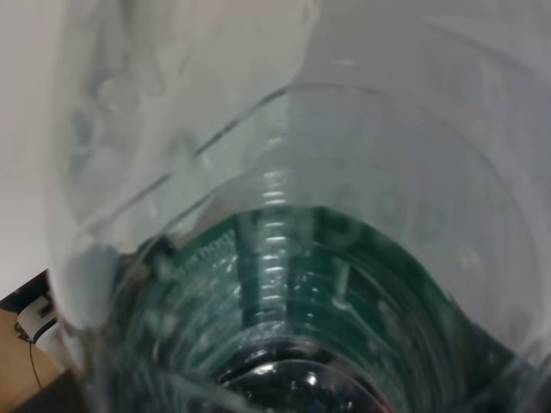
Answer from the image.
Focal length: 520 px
Query: From the camera, how far is point (8, 119)?
Result: 250 millimeters
Query: Is distance camera to point (62, 394) smaller than 200 millimeters?
Result: Yes
Query: I'd like the distance from the camera to point (40, 28).
Result: 222 millimeters
